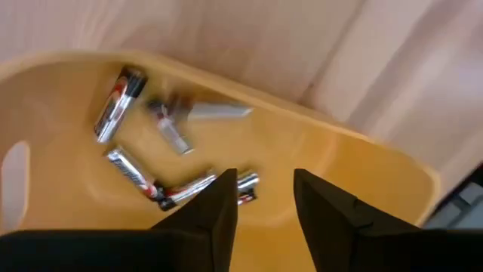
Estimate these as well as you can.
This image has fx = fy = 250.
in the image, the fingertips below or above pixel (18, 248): above
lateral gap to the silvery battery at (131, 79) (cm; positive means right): -8
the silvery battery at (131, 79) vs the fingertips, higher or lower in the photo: higher
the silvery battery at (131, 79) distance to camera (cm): 15
